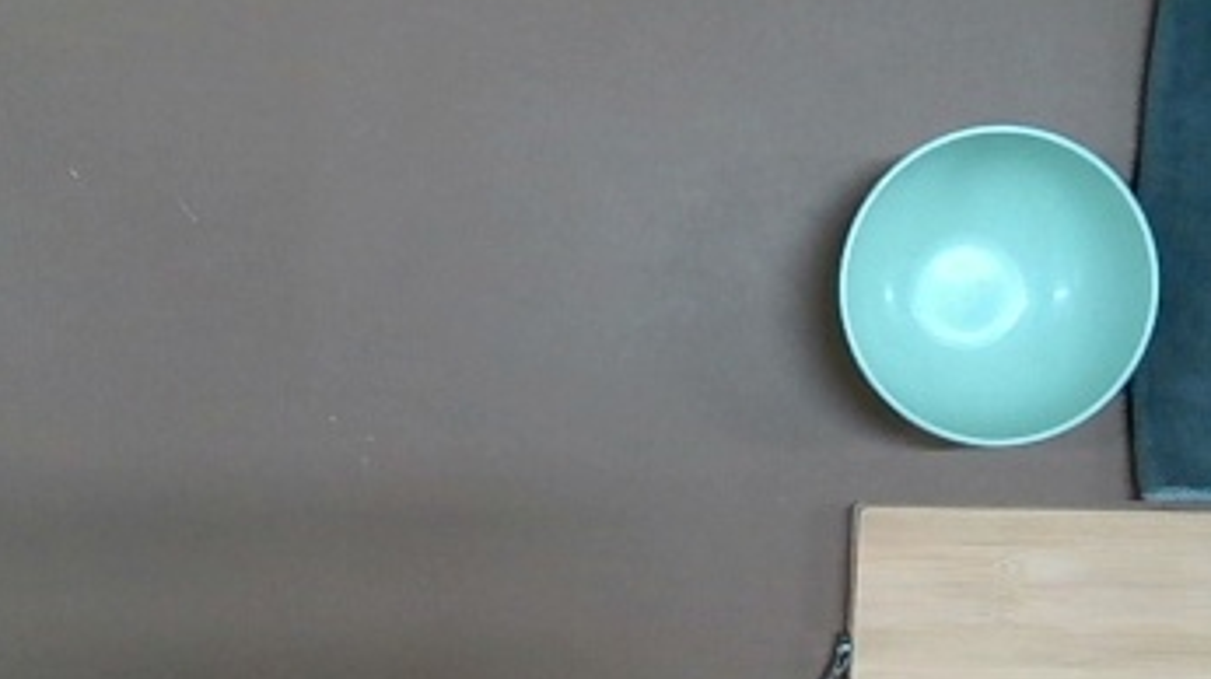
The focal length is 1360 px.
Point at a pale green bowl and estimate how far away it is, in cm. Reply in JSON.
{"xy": [1002, 281], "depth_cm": 59.9}
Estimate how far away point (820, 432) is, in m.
0.618
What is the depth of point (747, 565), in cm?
62.3
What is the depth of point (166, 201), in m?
0.617
